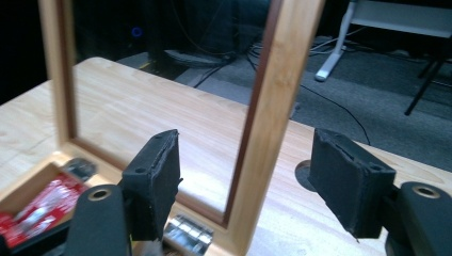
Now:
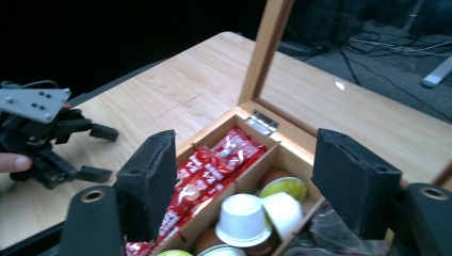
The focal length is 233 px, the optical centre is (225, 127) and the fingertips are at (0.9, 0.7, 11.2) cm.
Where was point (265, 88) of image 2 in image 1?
[93, 120]
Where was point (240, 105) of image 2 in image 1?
[60, 148]
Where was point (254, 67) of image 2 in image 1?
[57, 98]
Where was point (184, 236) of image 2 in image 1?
out of view
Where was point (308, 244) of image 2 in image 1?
out of view
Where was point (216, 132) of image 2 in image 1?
[27, 189]
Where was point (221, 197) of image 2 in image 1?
out of view
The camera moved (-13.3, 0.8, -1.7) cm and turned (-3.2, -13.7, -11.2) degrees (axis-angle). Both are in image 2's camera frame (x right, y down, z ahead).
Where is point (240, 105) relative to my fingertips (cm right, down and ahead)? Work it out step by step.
In image 1: (60, 148)
Lens distortion: small
Corrected for the turn = (60, 148) rotated by (3.2, 13.7, 11.2) degrees = (133, 110)
Disparity in x = 133 - 240 = -107 px
Pixels from centre = 133 - 225 = -92 px
Depth = (focal length * move right - pixels from centre * move ahead) / disparity = (233 * (-13.3) - (-92) * (-1.7)) / (-107) = (-3098.9 - 156.4) / (-107) = -3255.3 / (-107) = 30.4 cm
Right of the camera = (x - centre x) * depth / focal length = (240 - 225) * 30.4 / 233 = 2.0 cm
Down from the camera = (y - centre y) * depth / focal length = (105 - 127) * 30.4 / 233 = -2.9 cm
Offset = (right, down, depth) - fingertips = (2.0, -2.9, 30.4) - (0.9, 0.7, 11.2) = (1.1, -3.6, 19.2) cm
Is that point where the fingertips would close? no
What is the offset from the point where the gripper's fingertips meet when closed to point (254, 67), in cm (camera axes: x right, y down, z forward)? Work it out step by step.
In image 1: (57, 98)
Lens distortion: small
Corrected for the turn = (57, 98) rotated by (3.2, 13.7, 11.2) degrees = (137, 66)
Disparity in x = 137 - 254 = -117 px
Pixels from centre = 137 - 225 = -88 px
Depth = (focal length * move right - pixels from centre * move ahead) / disparity = (233 * (-13.3) - (-88) * (-1.7)) / (-117) = (-3098.9 - 149.6) / (-117) = -3248.5 / (-117) = 27.8 cm
Right of the camera = (x - centre x) * depth / focal length = (254 - 225) * 27.8 / 233 = 3.5 cm
Down from the camera = (y - centre y) * depth / focal length = (67 - 127) * 27.8 / 233 = -7.2 cm
Offset = (right, down, depth) - fingertips = (3.5, -7.2, 27.8) - (0.9, 0.7, 11.2) = (2.6, -7.9, 16.6) cm
Is that point where the fingertips would close? no
